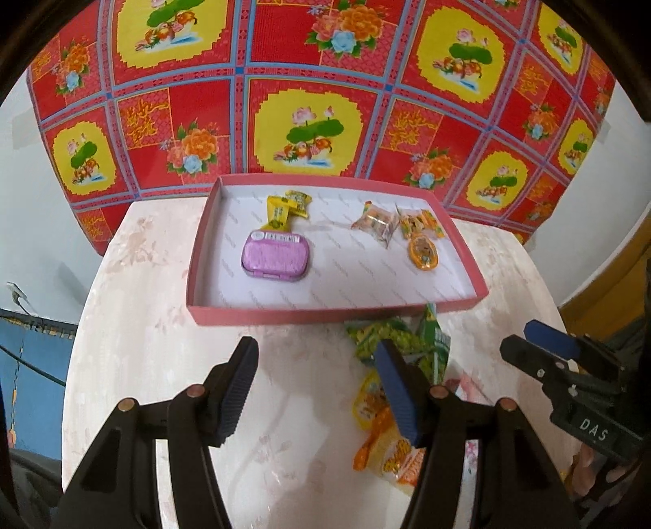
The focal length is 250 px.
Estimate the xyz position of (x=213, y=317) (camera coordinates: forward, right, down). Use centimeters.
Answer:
(17.3, -7.6, 3.0)

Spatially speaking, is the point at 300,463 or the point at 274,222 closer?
the point at 300,463

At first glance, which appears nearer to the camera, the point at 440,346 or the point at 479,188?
the point at 440,346

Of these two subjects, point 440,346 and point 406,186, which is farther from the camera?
point 406,186

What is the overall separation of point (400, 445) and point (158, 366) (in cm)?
18.7

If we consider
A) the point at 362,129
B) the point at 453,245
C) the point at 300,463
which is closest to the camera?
the point at 300,463

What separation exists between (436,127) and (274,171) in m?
0.202

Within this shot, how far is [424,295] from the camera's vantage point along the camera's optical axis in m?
0.238

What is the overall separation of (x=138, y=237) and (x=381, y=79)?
0.306 m

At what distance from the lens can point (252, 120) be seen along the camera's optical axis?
21.3 cm

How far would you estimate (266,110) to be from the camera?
0.205 metres

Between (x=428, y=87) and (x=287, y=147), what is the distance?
17.3cm

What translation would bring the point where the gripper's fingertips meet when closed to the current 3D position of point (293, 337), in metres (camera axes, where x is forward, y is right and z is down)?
(0.064, -0.017, 0.013)

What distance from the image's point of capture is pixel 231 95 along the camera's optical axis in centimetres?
18.5

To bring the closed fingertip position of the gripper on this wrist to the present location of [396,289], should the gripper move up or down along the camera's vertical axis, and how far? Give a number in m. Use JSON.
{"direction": "up", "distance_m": 0.023}

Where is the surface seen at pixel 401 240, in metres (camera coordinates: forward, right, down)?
(0.278, 0.102, -0.043)

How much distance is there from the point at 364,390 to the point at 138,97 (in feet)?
1.111

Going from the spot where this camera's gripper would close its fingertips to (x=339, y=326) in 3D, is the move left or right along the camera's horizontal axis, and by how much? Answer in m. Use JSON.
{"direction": "right", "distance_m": 0.020}

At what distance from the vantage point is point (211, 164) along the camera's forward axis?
247 mm

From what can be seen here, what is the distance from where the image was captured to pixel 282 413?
15.7 cm

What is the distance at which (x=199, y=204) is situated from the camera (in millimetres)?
268

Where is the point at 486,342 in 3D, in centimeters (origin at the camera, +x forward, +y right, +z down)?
(21.6, 18.4, 7.0)

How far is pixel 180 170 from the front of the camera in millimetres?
245

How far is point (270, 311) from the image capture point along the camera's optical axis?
0.563ft

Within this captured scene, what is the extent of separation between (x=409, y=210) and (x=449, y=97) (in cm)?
15.1

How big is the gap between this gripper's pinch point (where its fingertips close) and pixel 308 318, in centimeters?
5.8

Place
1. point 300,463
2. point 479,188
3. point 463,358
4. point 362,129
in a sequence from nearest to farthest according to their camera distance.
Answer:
point 300,463 → point 463,358 → point 362,129 → point 479,188
